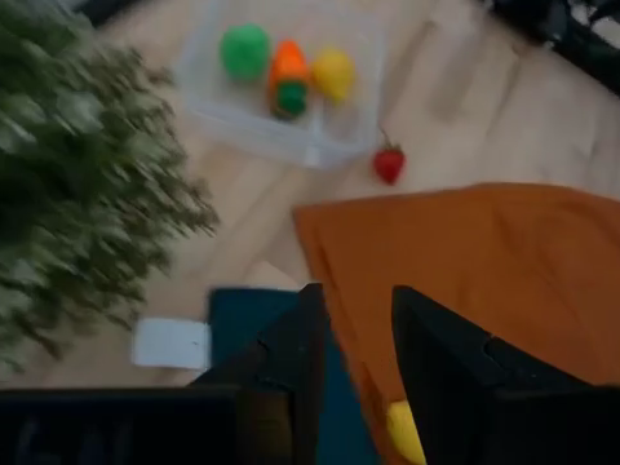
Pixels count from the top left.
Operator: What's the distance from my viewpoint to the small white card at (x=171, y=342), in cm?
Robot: 30.9 cm
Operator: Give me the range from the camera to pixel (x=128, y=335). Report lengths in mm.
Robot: 305 mm
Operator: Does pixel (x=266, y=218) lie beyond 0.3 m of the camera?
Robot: yes
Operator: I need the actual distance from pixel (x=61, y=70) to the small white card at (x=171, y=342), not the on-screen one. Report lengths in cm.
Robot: 21.1 cm
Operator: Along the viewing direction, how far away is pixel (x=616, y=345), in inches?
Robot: 16.7 in
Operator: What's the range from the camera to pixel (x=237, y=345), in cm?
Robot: 32.0 cm
